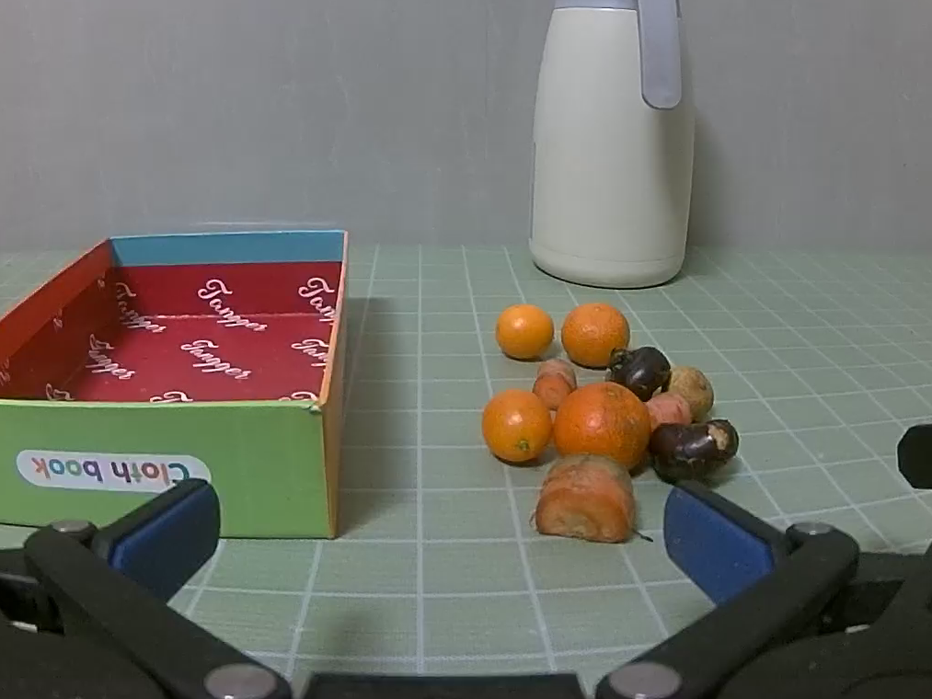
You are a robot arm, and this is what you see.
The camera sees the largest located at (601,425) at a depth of 27 cm.
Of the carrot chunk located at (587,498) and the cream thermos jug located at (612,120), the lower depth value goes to the carrot chunk.
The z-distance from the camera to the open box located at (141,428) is 21 cm.
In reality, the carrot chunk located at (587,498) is 4 cm wide.
